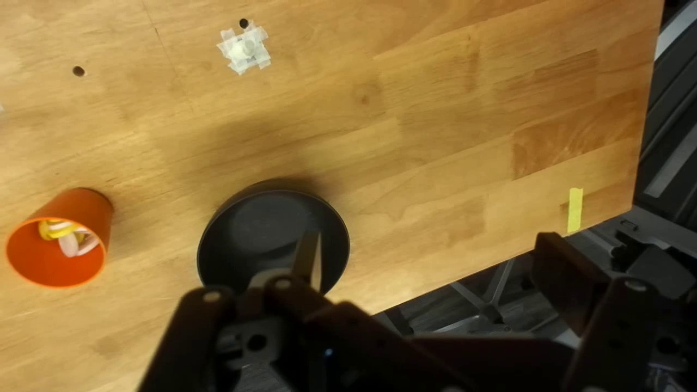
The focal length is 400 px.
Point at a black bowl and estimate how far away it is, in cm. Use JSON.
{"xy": [258, 231], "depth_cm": 49.8}
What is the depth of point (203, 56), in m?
0.395
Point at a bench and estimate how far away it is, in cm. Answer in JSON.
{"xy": [414, 184], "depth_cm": 53.4}
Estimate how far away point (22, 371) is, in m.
0.508
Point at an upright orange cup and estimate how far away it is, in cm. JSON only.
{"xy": [91, 209], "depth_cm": 38.9}
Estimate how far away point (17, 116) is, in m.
0.377
